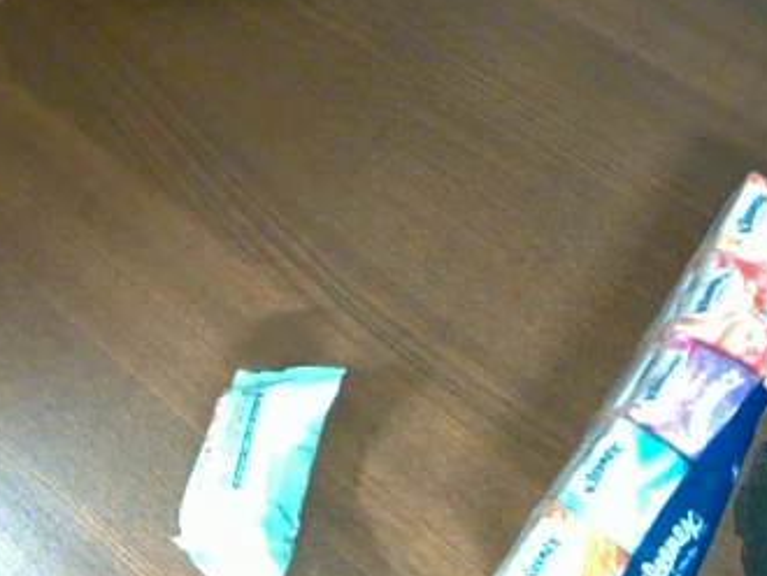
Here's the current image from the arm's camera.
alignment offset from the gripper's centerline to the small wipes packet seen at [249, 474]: Left: 63 mm, then down: 215 mm.
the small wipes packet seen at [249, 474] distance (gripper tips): 314 mm.
